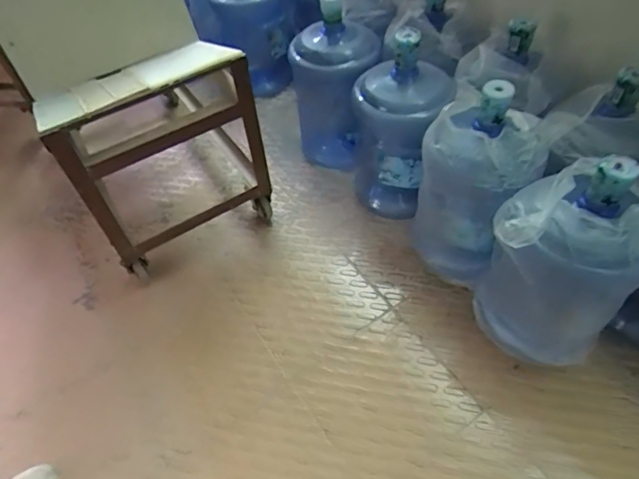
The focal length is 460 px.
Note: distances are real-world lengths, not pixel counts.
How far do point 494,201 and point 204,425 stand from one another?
2.560ft

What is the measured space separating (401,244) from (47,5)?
1.091 m

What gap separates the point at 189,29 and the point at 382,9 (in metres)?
0.554

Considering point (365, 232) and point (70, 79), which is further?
point (365, 232)

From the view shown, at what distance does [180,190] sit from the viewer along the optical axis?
4.883 ft

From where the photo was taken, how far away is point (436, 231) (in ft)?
3.700

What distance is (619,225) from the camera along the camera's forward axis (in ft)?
2.488

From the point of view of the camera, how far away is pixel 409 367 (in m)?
1.063

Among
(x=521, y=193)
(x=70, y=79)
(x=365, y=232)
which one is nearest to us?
(x=521, y=193)

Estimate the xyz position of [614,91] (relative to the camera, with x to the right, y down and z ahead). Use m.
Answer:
(0.583, -0.293, 0.912)

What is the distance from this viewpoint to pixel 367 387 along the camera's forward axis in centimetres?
104.8

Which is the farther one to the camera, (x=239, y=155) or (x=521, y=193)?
(x=239, y=155)

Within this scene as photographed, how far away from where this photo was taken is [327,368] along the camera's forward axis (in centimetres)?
108.6

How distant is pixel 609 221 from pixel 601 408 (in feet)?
1.608

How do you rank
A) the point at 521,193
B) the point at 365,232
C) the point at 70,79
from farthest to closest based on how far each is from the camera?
the point at 365,232
the point at 70,79
the point at 521,193

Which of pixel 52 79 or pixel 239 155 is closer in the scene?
pixel 52 79

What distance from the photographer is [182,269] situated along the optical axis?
4.260ft

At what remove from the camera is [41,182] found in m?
1.603

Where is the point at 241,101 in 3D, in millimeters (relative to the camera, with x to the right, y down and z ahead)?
(-175, -310, 1036)

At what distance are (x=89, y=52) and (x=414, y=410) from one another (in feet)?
3.834

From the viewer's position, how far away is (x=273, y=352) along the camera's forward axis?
1.120 meters

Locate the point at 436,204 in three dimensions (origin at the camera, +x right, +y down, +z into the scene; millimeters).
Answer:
(268, -81, 1060)

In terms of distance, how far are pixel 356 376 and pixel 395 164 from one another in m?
0.548
